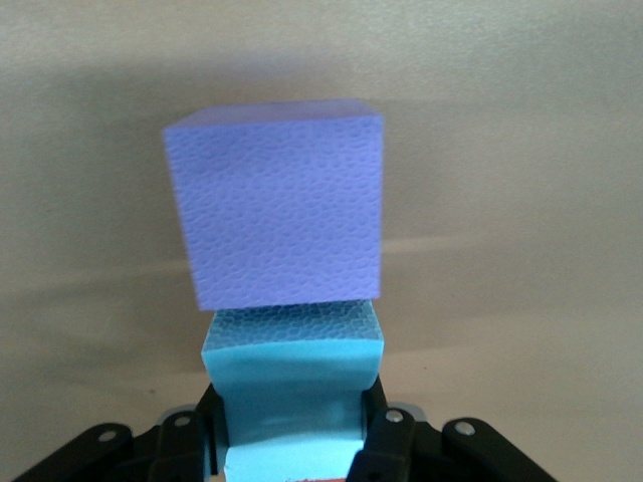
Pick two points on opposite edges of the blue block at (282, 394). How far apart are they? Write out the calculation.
True span ≈ 5.1 cm
Edges: (222, 399), (369, 387)
Apparent span = √((369 − 222)² + (399 − 387)²) = 147 px
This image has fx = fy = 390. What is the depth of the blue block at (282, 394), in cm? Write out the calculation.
Depth = focal length × true span / apparent span = 390 × 5.1 / 147 = 13.5 cm
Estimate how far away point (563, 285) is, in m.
0.208
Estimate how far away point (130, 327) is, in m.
0.205
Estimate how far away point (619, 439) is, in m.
0.268
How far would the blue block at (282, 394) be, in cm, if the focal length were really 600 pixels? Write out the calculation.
Depth = focal length × true span / apparent span = 600 × 5.1 / 147 = 20.8 cm
